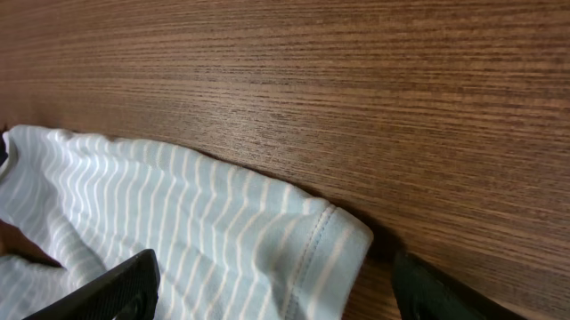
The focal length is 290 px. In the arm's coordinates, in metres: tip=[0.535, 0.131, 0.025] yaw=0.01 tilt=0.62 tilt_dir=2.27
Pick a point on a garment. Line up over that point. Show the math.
Garment: pixel (260, 248)
Spot straight below the gripper: (313, 242)
Gap right in the picture: about -0.027 m
Gap up in the picture: about -0.006 m
Picture right, in the arm's axes = (cos(yaw), sin(yaw)) = (cos(0.01), sin(0.01)) = (1.000, 0.010)
Picture up, in the arm's axes = (-sin(yaw), cos(yaw)) = (-0.010, 1.000)
Move = gap right * picture right + gap up * picture up = -0.027 * (1.000, 0.010) + (-0.006) * (-0.010, 1.000) = (-0.027, -0.006) m
Goal = tip + move = (0.535, 0.131) + (-0.027, -0.006) = (0.508, 0.125) m
Length of the move = sqrt((-0.027)^2 + (-0.006)^2) = 0.028 m
Lined up to begin with (within 0.02 m)? 0.028 >= 0.02, so no
